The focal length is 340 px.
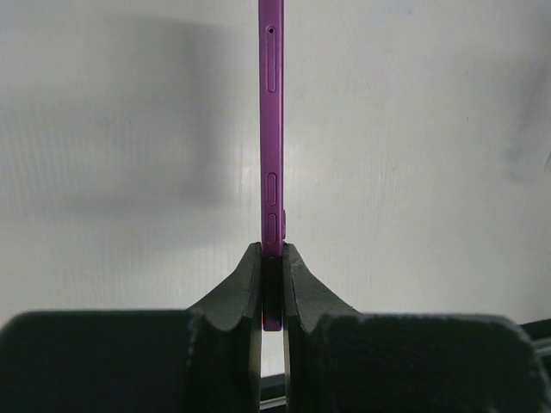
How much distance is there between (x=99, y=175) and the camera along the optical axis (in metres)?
0.227

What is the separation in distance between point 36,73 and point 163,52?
0.247ft

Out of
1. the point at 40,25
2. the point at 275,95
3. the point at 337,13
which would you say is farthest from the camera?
the point at 337,13

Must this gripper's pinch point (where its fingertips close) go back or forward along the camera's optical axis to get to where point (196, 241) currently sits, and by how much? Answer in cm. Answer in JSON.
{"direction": "forward", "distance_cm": 10.3}

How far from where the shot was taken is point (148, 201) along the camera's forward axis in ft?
0.783

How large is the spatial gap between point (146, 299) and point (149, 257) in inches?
1.22

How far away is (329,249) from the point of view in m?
0.281

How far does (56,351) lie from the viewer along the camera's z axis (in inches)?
1.39

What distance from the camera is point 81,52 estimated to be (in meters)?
0.211

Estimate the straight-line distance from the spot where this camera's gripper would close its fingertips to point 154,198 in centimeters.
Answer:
12.3

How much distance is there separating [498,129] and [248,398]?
1.101 ft

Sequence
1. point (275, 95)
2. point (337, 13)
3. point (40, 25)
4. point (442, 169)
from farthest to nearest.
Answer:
point (442, 169) → point (337, 13) → point (40, 25) → point (275, 95)

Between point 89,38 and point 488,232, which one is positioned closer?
point 89,38

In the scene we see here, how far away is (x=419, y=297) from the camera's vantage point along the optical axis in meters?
0.316

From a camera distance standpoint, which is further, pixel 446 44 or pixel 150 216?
pixel 446 44

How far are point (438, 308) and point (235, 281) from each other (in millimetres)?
286

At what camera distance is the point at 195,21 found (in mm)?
224

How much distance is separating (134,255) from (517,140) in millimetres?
348

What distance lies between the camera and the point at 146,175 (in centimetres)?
23.5

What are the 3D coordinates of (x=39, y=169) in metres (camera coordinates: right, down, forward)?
(-0.141, -0.037, 0.217)

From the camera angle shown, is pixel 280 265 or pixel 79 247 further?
pixel 79 247

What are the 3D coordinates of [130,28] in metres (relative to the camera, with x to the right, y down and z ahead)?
(-0.085, -0.127, 0.215)

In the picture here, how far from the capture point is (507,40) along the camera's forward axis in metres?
0.287

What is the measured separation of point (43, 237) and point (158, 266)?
0.074 metres

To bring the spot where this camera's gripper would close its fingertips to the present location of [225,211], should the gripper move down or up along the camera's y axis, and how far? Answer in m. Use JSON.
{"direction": "up", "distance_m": 0.029}

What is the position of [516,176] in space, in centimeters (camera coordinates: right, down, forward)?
(23.8, -5.0, 31.7)

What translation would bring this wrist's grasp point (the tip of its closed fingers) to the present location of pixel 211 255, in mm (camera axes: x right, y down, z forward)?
(-39, 4, 108)
